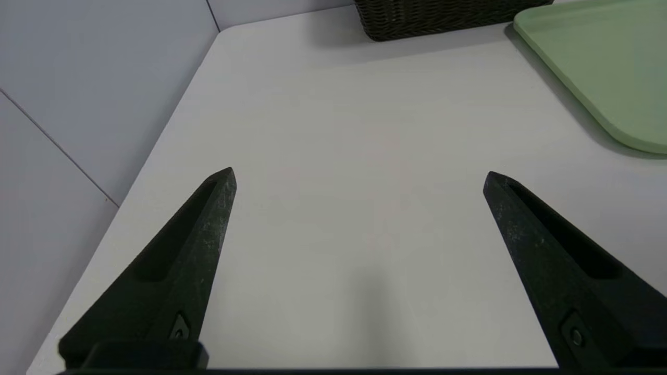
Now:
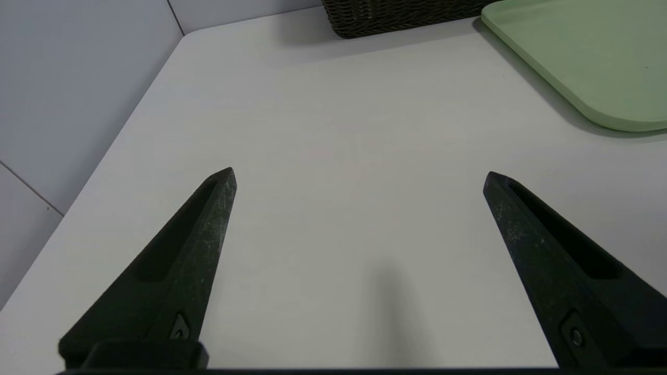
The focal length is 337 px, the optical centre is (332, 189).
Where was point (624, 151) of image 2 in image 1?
[644, 172]
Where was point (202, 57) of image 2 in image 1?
[238, 54]
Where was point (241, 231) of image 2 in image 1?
[278, 229]
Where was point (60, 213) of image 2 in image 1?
[116, 205]
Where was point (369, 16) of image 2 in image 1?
[400, 20]
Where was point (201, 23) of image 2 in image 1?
[236, 19]
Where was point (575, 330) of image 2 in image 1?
on the gripper
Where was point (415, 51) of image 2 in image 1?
[445, 58]
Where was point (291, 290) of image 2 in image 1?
[322, 286]
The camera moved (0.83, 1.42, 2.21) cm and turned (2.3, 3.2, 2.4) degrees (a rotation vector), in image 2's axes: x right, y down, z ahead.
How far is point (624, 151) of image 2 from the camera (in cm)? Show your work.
Same point in image 1: (644, 172)
Lens distortion: small
Without the rotation = (644, 172) rotated by (-2.3, -3.2, -2.4) degrees = (610, 174)
Shift in y = 174 - 151 = 23 px
Pixels from centre = 174 - 189 = -15 px
Depth = (focal length · move down - pixels from centre · move ahead) / shift = (337 · 1.42 - (-15) · 2.21) / 23 = (478.54 - (-33.15)) / 23 = 511.69 / 23 = 22.2 cm
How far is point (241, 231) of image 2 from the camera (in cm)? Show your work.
Same point in image 1: (278, 229)
Lens distortion: small
Without the rotation = (278, 229) rotated by (-2.3, -3.2, -2.4) degrees = (260, 246)
Shift in x = 260 - 241 = 19 px
Pixels from centre = 260 - 332 = -72 px
Depth = (focal length · move right - pixels from centre · move ahead) / shift = (337 · 0.83 - (-72) · 2.21) / 19 = (279.71 - (-159.12)) / 19 = 438.83 / 19 = 23.1 cm
